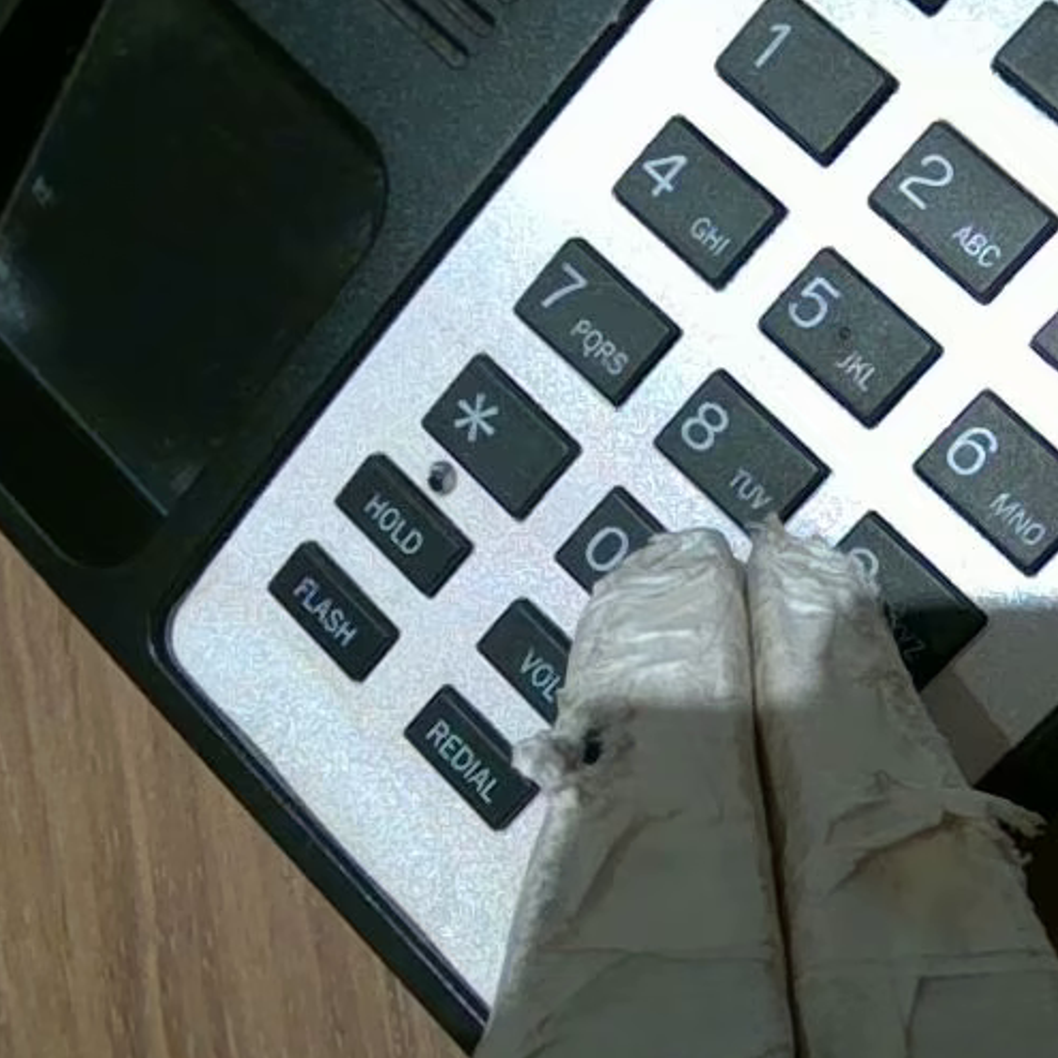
- the keys width across (metres): 0.01
